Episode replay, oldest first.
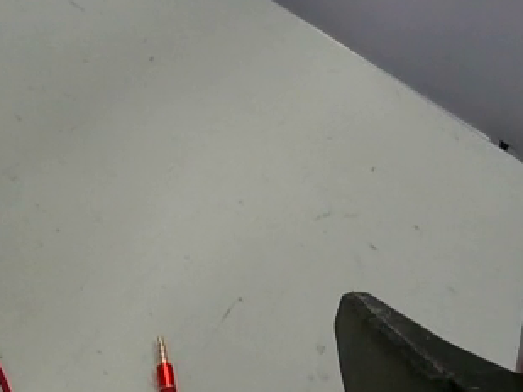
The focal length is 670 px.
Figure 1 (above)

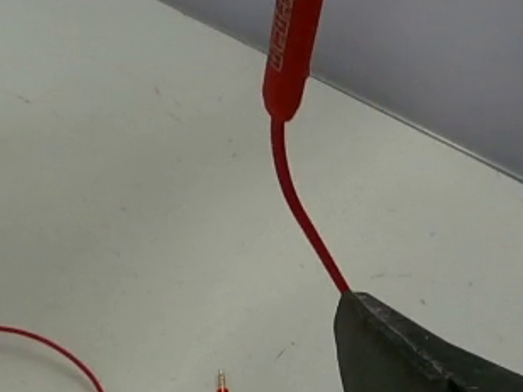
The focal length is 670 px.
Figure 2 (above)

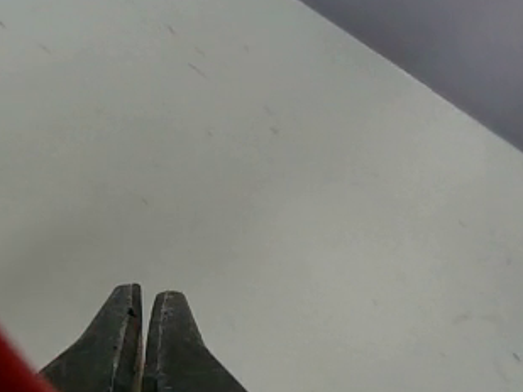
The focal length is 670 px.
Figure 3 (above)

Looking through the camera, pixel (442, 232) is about 448 mm away.
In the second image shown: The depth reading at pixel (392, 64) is 755 mm.
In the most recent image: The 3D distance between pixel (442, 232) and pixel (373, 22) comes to 278 mm.
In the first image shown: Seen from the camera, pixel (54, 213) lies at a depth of 312 mm.
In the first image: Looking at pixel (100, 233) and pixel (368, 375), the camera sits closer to pixel (368, 375).
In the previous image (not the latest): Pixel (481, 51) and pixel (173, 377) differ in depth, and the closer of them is pixel (173, 377).
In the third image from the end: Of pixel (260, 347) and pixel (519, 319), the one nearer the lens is pixel (260, 347).
